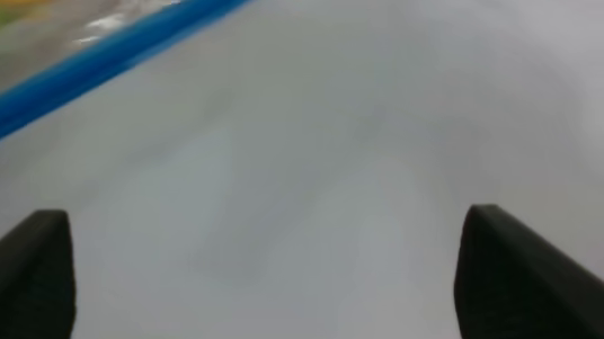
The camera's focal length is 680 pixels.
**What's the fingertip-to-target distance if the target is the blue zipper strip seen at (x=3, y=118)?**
Roughly 10.5 centimeters

